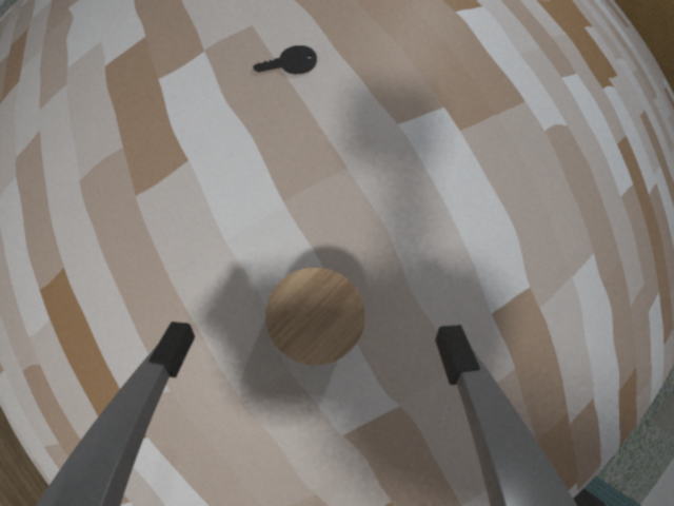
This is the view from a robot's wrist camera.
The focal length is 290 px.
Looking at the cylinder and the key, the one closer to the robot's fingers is the cylinder.
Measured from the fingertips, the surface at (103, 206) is 16.9 centimetres away.
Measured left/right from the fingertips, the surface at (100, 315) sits 15.1 centimetres left.
